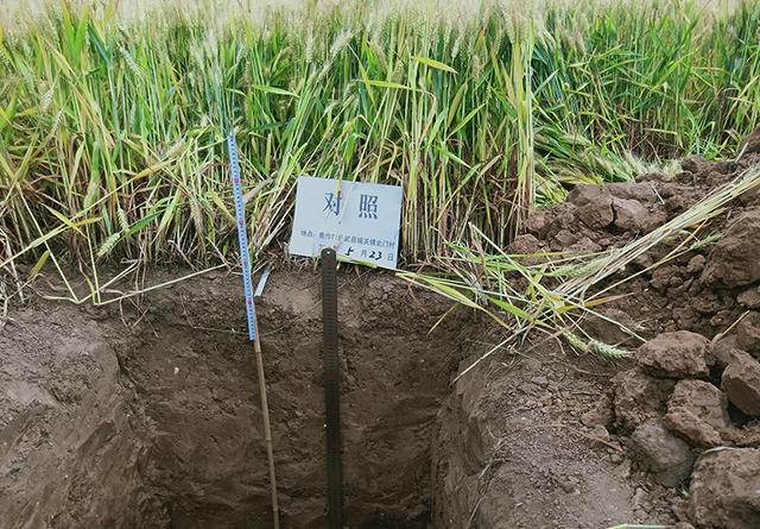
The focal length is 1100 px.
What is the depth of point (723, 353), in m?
2.419
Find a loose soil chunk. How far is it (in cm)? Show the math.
Location: (676, 356)
Opposite edges: (637, 357), (711, 354)
Span in the image = sqrt((711 - 637)**2 + (357 - 354)**2) = 74 px
Physical span ~ 16.5 cm
Depth = focal length * physical span / span in the image = 1100 * 16.5 / 74 = 245.3 cm
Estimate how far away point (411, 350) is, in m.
3.060
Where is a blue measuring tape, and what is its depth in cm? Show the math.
Location: (241, 232)
Opposite edges: (232, 134), (253, 339)
Span in the image = sqrt((253 - 232)**2 + (339 - 134)**2) = 206 px
Physical span ~ 55.8 cm
Depth = focal length * physical span / span in the image = 1100 * 55.8 / 206 = 298.0 cm
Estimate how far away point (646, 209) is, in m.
2.863
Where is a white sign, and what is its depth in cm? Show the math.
Location: (347, 220)
Opposite edges: (296, 211), (398, 228)
Span in the image = sqrt((398 - 296)**2 + (228 - 211)**2) = 103 px
Physical span ~ 28.6 cm
Depth = focal length * physical span / span in the image = 1100 * 28.6 / 103 = 305.4 cm
